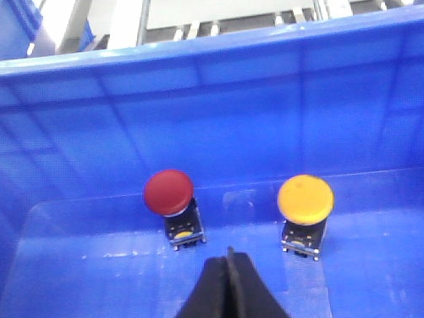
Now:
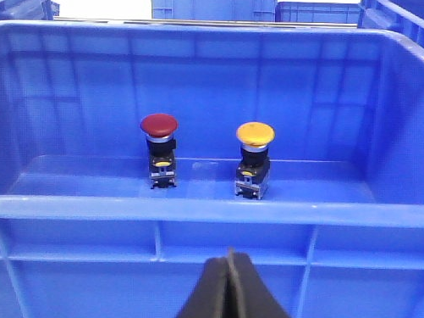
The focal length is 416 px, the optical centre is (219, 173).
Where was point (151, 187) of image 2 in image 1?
[176, 249]
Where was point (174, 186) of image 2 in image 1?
[204, 242]
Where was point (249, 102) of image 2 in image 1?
[290, 123]
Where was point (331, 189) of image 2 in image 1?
[415, 226]
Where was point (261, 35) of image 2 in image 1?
[301, 41]
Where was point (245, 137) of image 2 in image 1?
[290, 213]
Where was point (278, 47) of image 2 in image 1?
[330, 54]
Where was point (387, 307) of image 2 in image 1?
out of view
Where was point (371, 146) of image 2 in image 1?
out of view
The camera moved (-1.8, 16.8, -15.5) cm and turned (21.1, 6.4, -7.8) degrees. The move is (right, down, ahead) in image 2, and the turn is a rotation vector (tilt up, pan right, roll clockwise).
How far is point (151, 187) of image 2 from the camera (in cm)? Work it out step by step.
In image 1: (176, 249)
Lens distortion: small
With the camera's turn undone = (176, 249) rotated by (-21.1, -6.4, 7.8) degrees = (94, 419)
Disparity in y = 419 − 187 = 232 px
Pixels from centre = 419 − 173 = 246 px
Depth = (focal length × move down − pixels from centre × move ahead) ÷ disparity = (416 × 16.8 − 246 × (-15.5)) ÷ 232 = (6988.8 − (-3813)) ÷ 232 = 10801.8 ÷ 232 = 46.6 cm
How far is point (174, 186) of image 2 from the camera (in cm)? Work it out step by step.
In image 1: (204, 242)
Lens distortion: small
With the camera's turn undone = (204, 242) rotated by (-21.1, -6.4, 7.8) degrees = (129, 413)
Disparity in y = 413 − 186 = 227 px
Pixels from centre = 413 − 173 = 240 px
Depth = (focal length × move down − pixels from centre × move ahead) ÷ disparity = (416 × 16.8 − 240 × (-15.5)) ÷ 227 = (6988.8 − (-3720)) ÷ 227 = 10708.8 ÷ 227 = 47.2 cm
